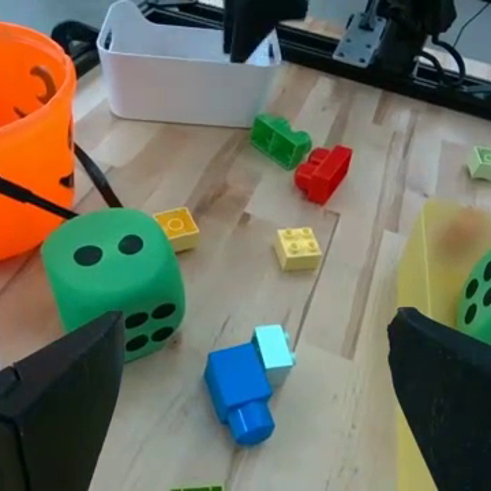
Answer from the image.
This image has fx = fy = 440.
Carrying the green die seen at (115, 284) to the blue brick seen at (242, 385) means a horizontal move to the right in the frame.
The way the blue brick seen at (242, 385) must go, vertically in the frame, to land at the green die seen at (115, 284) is up.
